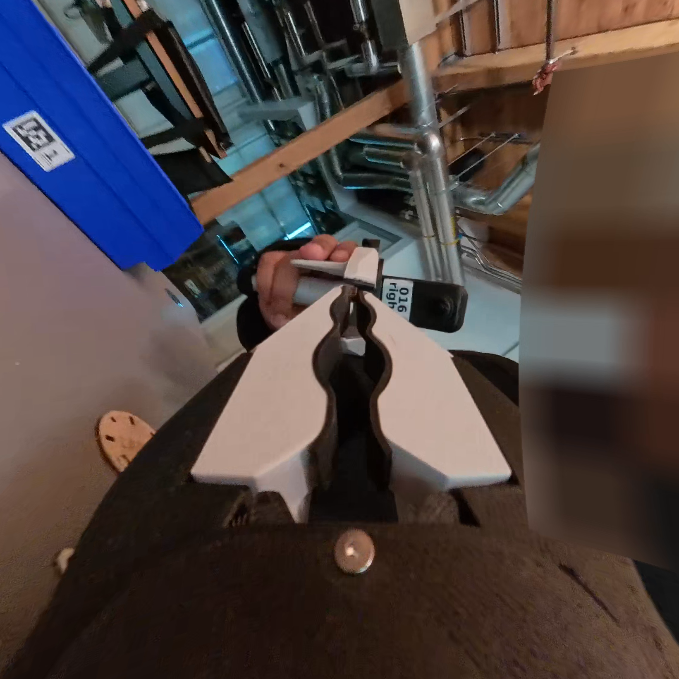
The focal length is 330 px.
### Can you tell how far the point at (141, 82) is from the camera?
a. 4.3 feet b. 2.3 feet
a

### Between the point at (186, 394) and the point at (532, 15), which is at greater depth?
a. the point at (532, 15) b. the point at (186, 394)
a

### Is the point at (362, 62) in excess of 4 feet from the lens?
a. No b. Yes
b

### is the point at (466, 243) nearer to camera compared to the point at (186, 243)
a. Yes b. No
b

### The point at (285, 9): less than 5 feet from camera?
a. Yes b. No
b

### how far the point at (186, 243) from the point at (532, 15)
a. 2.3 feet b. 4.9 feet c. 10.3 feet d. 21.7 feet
c

